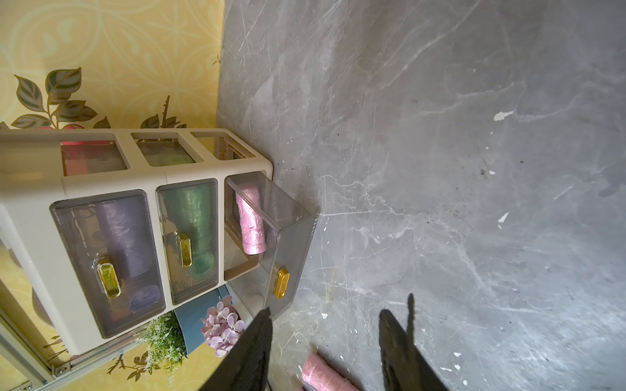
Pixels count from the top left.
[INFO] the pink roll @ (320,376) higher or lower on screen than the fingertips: lower
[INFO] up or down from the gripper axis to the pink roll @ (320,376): down
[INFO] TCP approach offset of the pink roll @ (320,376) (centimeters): 11.7
